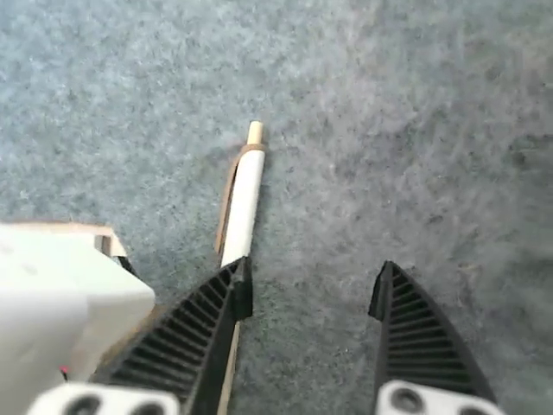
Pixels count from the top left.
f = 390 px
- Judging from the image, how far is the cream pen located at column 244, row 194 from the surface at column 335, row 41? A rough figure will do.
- 8cm
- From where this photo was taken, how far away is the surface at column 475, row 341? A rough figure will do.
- 15cm
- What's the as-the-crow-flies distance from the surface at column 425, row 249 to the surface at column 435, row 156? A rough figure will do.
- 4cm
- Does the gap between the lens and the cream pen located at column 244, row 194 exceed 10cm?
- yes
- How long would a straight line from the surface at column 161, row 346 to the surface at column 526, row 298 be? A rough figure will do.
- 13cm
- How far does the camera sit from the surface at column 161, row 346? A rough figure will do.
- 9cm
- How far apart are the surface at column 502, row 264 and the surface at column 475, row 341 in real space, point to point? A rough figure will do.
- 3cm
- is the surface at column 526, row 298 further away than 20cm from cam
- no
